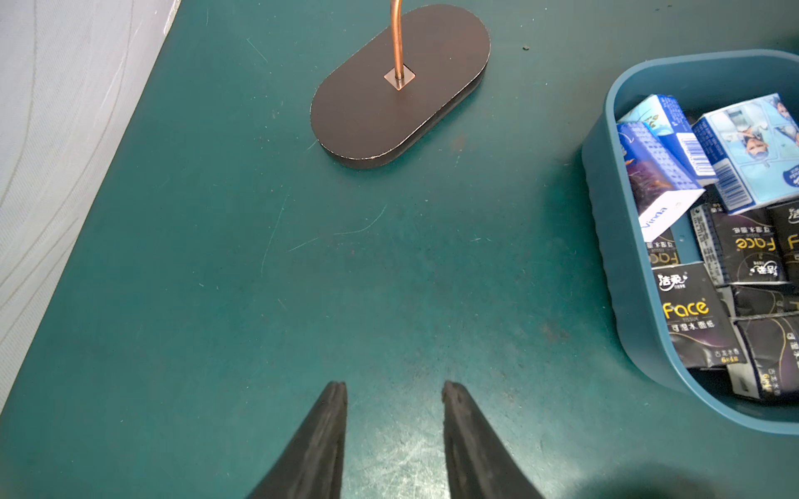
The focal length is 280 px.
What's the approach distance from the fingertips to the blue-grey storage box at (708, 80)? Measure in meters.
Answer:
About 0.191 m.
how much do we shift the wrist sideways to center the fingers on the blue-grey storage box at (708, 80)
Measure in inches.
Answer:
Something like 9.9 in to the right.
